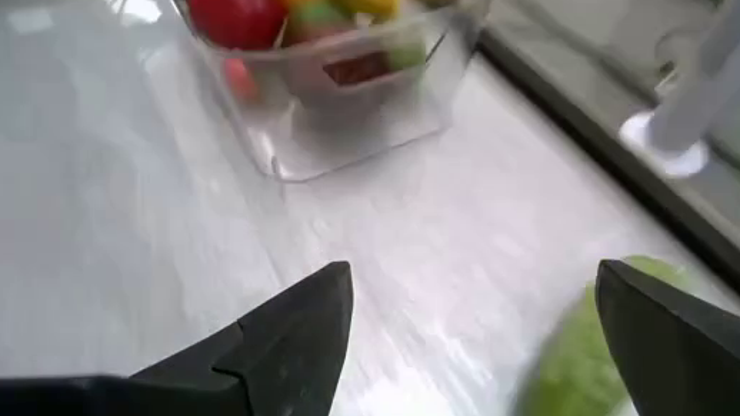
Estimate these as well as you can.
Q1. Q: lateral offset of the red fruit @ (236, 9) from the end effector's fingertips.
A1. 153 millimeters to the left

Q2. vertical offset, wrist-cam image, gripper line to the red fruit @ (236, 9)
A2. 72 millimeters up

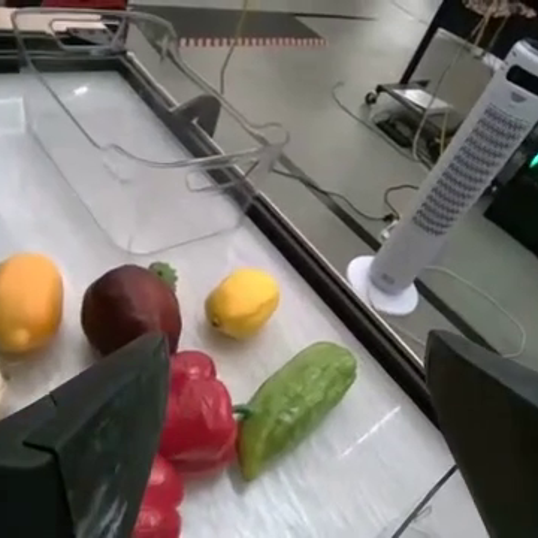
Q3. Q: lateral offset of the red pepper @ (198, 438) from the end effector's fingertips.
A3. 44 millimeters to the left

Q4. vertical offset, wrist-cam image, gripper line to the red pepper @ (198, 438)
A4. 136 millimeters down

